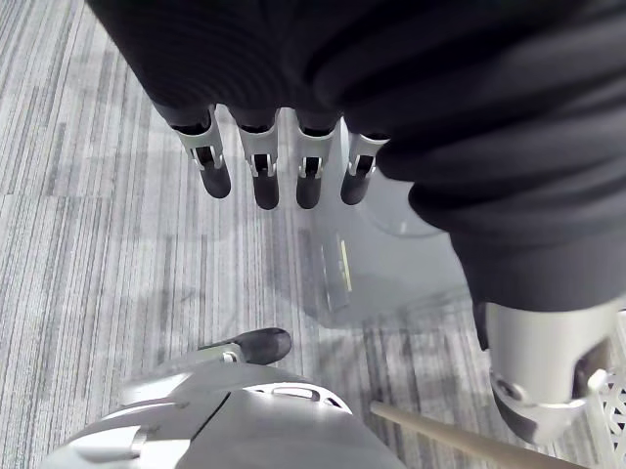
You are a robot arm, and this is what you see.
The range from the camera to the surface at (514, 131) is 5 cm.
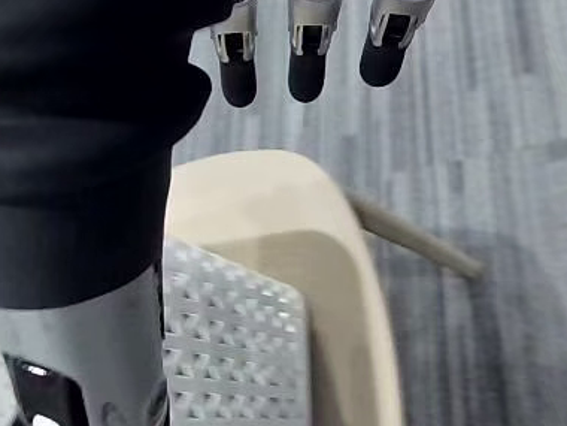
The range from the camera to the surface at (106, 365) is 6 cm.
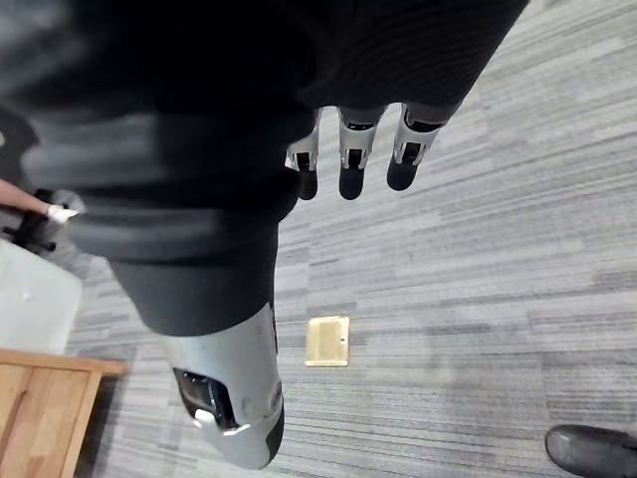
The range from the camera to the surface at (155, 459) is 83 cm.
